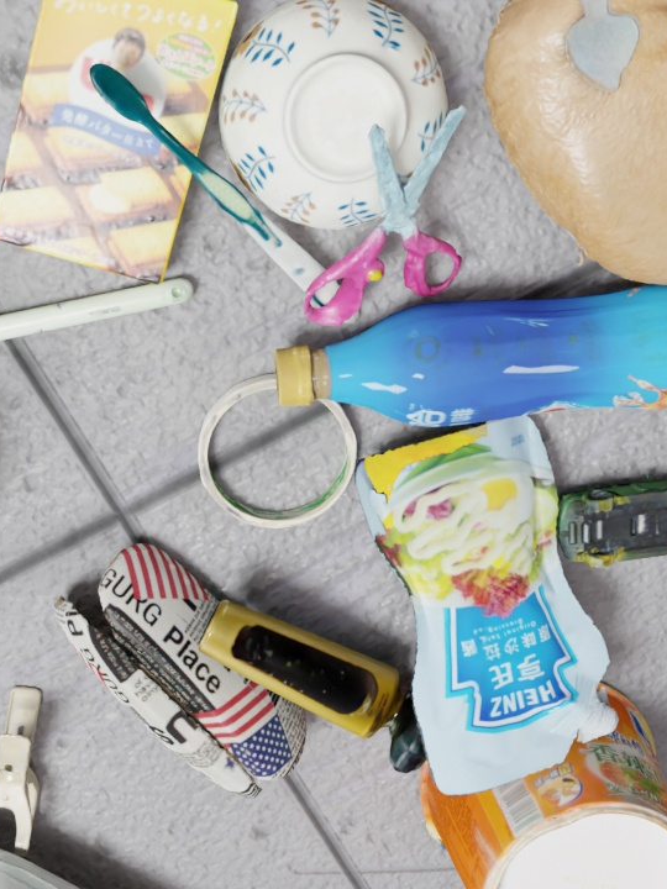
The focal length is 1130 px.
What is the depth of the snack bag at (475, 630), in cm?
61.0
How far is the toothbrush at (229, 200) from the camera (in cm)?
54.9
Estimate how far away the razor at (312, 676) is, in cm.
62.8
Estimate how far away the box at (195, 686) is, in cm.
64.0
